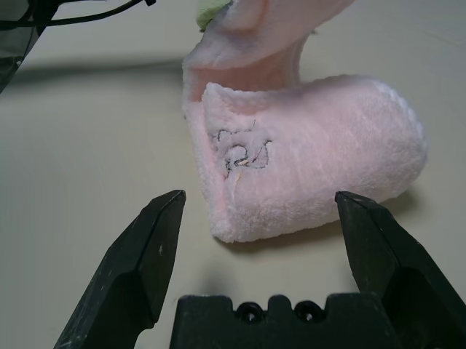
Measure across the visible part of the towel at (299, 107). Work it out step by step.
Physical size: about 14.1 cm
Endpoints: (190, 132), (389, 87)
Size in pixels = sqrt((389 - 190)^2 + (132 - 87)^2) = 204 px
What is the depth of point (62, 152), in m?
0.22
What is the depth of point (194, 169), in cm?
21.1
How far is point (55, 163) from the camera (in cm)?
21.3
